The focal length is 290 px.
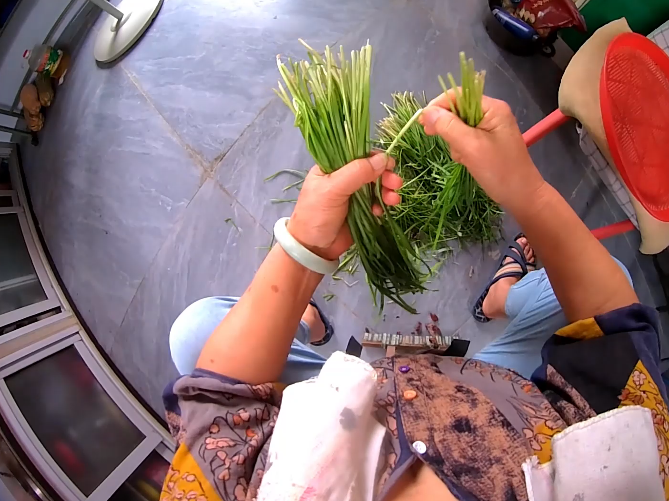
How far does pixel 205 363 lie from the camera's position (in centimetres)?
26.2

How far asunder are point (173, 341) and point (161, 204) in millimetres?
624

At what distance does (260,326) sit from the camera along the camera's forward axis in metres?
0.269

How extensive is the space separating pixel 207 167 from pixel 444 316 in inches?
30.27

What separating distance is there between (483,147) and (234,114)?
72.3 cm

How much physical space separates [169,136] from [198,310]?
0.684 m

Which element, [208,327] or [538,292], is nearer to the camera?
[208,327]

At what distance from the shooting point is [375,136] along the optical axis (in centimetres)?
68.3

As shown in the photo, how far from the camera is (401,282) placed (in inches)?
13.77

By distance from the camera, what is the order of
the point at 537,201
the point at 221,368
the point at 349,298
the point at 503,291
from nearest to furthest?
the point at 537,201
the point at 221,368
the point at 503,291
the point at 349,298

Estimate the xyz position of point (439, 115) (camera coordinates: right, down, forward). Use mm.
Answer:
(88, -115, 218)

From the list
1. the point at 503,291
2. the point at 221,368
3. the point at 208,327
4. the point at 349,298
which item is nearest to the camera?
the point at 221,368

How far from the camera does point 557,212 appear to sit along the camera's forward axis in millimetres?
200

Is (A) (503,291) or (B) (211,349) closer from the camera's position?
(B) (211,349)

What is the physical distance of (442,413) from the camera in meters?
0.206

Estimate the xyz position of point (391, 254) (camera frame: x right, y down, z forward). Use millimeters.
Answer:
(62, 4, 316)

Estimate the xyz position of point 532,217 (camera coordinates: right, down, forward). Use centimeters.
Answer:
(17.3, -2.8, 21.3)

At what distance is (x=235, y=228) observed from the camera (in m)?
0.763

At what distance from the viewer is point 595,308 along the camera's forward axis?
0.200 metres

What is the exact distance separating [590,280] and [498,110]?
0.182 m

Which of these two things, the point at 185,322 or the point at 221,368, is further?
the point at 185,322

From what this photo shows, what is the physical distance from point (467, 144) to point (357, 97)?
104 mm

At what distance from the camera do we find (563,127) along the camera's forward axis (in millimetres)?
620
